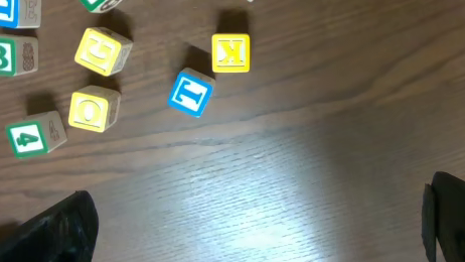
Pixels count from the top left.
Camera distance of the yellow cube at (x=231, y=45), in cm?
26.3cm.
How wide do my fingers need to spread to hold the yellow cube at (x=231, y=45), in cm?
3.0cm.
